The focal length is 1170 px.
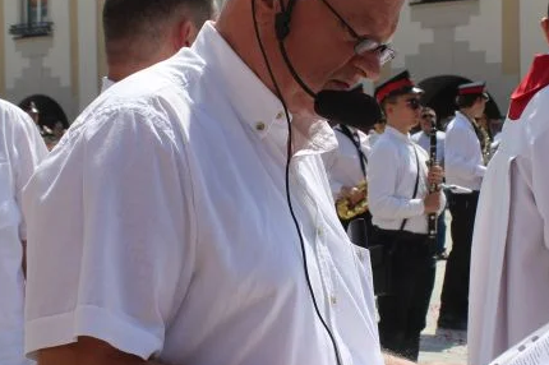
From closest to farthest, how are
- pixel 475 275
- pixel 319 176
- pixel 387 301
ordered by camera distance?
pixel 319 176 < pixel 475 275 < pixel 387 301

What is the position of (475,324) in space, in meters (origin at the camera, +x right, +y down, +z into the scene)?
(0.66, 0.46, 3.81)

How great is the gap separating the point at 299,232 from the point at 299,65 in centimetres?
30

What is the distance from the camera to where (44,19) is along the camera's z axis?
107 ft

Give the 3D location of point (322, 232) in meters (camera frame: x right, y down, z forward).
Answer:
(0.09, 0.09, 2.19)

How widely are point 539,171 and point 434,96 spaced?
22461 mm

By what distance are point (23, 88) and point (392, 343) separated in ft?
85.0

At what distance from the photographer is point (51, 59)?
32.5 meters

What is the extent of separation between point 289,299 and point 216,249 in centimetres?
17

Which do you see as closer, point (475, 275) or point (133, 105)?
point (133, 105)

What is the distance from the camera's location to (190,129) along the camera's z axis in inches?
74.9

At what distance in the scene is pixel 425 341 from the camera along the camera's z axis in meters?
10.7

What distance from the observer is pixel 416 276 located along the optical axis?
8973 millimetres

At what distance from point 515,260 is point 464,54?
2137 centimetres

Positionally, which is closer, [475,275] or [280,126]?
[280,126]

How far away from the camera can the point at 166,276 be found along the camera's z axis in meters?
1.81

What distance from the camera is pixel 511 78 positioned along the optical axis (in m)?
24.2

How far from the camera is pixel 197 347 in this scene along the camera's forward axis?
6.23ft

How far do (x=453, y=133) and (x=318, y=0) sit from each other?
989 cm

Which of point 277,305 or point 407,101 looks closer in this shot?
point 277,305

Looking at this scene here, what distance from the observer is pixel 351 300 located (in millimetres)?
2227

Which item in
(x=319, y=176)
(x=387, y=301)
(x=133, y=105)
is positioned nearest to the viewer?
(x=133, y=105)

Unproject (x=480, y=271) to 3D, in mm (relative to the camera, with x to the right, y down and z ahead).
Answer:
(674, 290, 3827)
